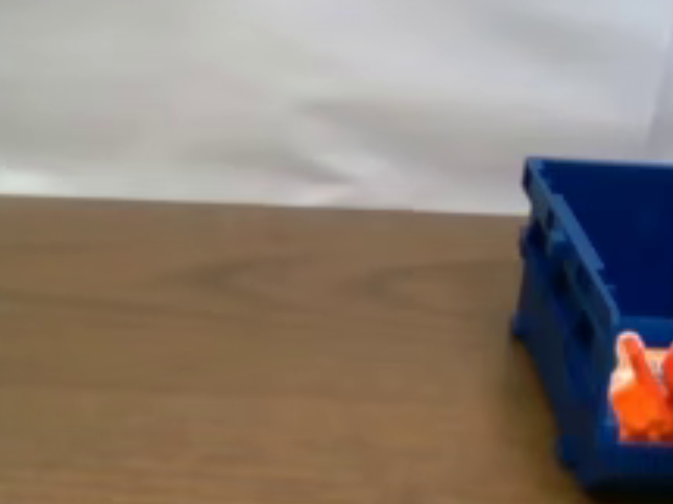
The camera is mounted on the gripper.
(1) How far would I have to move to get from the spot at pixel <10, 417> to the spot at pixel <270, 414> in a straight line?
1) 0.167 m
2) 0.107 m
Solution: 2
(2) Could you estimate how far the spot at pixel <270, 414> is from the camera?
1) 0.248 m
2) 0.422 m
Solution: 2
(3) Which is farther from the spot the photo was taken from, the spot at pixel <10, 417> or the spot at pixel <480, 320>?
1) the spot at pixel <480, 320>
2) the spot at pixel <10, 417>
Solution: 1
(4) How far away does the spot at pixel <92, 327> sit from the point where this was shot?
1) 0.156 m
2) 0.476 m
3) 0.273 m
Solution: 2
